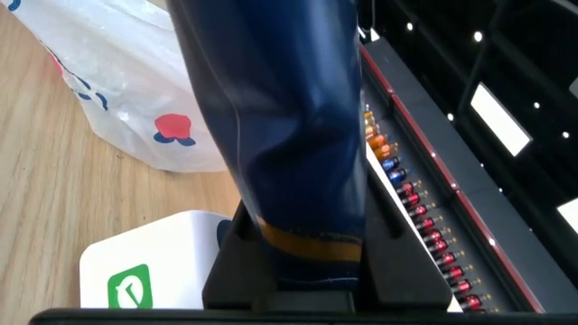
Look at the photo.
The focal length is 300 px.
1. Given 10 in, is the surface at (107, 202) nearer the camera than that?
yep
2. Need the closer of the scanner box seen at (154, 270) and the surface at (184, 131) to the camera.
scanner box seen at (154, 270)
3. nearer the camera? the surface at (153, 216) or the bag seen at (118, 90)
bag seen at (118, 90)
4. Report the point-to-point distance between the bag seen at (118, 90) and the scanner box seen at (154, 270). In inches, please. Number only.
3.7
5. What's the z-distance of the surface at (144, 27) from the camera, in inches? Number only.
5.4
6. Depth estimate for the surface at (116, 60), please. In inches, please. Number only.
5.4
